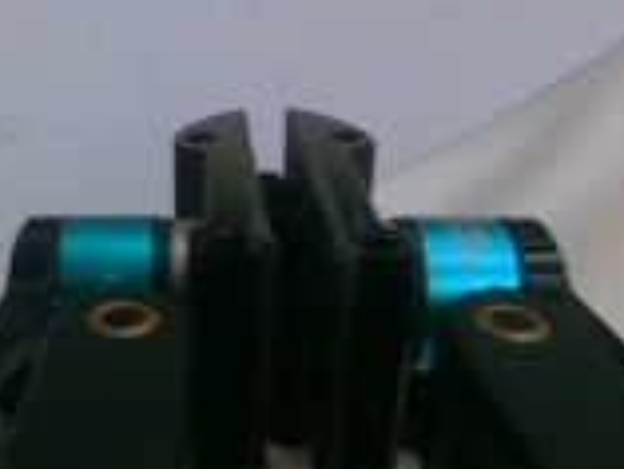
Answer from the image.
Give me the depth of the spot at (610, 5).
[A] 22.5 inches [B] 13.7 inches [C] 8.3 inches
[C]
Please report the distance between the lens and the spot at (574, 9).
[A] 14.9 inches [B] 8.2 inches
[B]
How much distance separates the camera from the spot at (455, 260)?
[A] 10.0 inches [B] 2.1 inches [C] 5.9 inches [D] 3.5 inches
[D]
